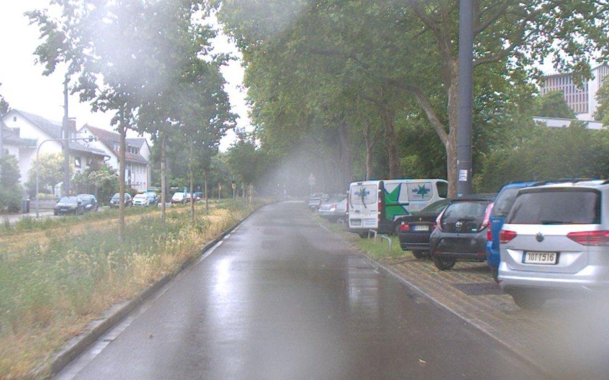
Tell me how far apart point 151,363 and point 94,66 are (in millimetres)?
9776

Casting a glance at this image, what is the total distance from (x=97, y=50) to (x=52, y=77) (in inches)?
39.5

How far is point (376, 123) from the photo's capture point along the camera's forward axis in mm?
49889

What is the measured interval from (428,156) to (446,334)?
42.7m

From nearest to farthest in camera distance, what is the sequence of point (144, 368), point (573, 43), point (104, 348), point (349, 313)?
point (144, 368) → point (104, 348) → point (349, 313) → point (573, 43)

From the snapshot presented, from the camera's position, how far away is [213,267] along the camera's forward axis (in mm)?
18795

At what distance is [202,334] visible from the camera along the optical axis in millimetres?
9879

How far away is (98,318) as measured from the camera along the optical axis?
33.5 ft

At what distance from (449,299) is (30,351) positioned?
748cm

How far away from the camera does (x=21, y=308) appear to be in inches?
354

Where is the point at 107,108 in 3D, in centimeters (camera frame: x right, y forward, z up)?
(-371, 1703, 147)

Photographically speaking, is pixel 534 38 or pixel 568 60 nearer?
pixel 568 60

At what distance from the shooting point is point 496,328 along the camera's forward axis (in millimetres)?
10412

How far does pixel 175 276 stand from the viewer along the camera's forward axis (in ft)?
52.0

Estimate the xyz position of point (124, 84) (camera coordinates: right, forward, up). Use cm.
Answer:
(-334, 1671, 186)

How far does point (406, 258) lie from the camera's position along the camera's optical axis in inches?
837

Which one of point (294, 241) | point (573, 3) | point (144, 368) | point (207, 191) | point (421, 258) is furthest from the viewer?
point (207, 191)

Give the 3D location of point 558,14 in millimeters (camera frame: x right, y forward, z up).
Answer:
(8443, 30503, 5579)

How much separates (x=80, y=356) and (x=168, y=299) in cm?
467

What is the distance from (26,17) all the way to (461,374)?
12.0 metres

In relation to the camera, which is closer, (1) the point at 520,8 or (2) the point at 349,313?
(2) the point at 349,313

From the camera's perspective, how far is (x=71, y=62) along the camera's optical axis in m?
17.3

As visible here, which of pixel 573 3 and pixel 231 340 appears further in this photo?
pixel 573 3
